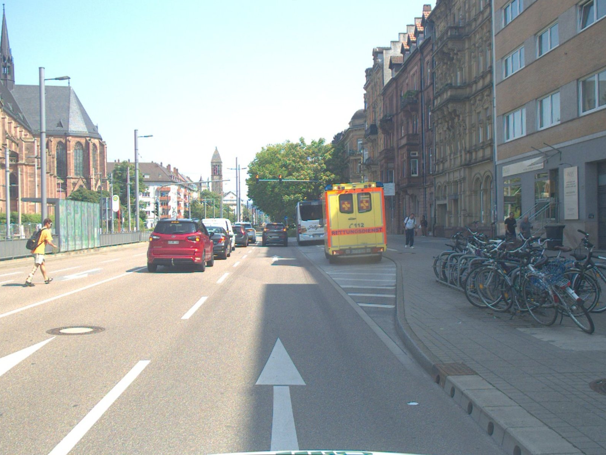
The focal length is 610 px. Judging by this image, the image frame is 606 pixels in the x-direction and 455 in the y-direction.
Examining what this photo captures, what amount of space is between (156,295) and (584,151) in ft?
68.0

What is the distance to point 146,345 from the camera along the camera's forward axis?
7.65 m

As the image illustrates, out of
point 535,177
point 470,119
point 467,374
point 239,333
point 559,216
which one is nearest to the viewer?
point 467,374

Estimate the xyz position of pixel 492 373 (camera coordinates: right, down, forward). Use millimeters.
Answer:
(1783, 1306, 5799)

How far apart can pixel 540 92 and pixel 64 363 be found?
94.9ft

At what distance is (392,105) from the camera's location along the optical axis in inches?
2607

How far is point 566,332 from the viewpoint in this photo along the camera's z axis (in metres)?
7.95

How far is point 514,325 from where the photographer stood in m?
8.44

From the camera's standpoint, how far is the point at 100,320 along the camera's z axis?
9.46 m

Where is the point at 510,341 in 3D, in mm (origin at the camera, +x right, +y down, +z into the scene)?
(2477, 1292, 7343)

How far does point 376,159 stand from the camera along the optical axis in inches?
3070

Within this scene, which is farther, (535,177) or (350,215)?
(535,177)

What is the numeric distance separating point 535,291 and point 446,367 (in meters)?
3.18

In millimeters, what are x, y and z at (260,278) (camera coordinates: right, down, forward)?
(-1183, 1348, 16997)

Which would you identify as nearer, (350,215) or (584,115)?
(350,215)

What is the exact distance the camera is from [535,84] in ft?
102

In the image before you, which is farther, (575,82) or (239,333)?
(575,82)

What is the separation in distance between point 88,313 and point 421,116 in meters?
46.6

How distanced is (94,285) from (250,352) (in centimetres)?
886

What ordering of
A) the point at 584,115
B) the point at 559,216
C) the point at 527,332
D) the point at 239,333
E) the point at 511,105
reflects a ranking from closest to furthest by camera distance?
the point at 527,332, the point at 239,333, the point at 584,115, the point at 559,216, the point at 511,105

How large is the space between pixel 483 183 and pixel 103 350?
34.7 m

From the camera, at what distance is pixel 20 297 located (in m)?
13.0

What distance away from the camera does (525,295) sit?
8.96m
